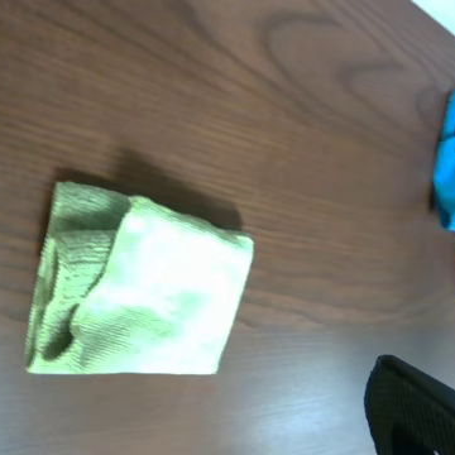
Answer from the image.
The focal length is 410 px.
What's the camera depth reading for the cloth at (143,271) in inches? Approximately 9.9 inches.
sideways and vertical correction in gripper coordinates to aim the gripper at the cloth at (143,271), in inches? 0.7 inches left, then 2.5 inches down.
